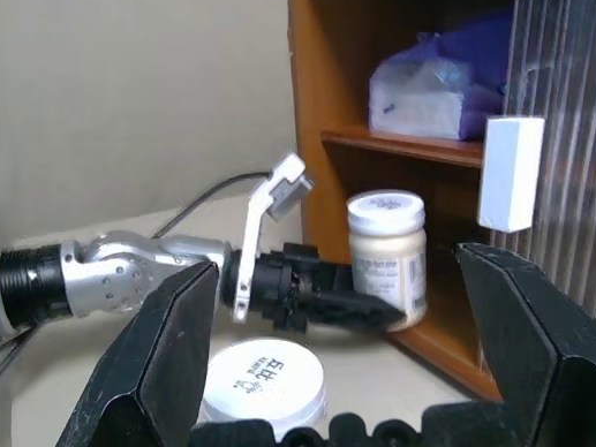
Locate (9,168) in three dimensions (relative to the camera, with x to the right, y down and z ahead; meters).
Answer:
(-0.498, -0.095, 0.760)

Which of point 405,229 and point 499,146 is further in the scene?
point 405,229

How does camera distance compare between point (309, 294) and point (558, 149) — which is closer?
point (558, 149)

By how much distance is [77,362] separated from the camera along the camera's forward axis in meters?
0.334

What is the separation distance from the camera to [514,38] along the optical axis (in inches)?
8.91

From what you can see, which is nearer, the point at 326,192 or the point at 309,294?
the point at 309,294

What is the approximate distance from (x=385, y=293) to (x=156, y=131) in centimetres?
67.3

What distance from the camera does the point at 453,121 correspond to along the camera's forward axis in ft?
1.019

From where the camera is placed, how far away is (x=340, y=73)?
1.320 feet

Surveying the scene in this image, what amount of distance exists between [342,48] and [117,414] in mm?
384

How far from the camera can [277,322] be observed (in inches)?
12.48

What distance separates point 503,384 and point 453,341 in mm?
244

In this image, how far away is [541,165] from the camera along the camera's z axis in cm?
22.3

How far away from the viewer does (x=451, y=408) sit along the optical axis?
0.211 ft

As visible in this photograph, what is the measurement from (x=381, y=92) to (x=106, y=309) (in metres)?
0.254

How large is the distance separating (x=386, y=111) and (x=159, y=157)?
62.4cm

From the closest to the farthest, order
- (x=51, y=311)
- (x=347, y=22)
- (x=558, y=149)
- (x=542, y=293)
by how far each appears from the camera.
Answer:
(x=542, y=293) < (x=558, y=149) < (x=51, y=311) < (x=347, y=22)

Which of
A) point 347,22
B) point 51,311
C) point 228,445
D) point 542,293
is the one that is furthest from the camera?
point 347,22

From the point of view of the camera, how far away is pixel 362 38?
15.94 inches

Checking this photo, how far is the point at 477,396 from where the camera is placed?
0.288 metres

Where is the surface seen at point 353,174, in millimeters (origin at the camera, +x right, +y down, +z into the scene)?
(52, -46, 430)

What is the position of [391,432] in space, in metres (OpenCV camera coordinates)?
(0.013, 0.030, 0.064)

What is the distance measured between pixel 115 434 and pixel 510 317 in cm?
7.0
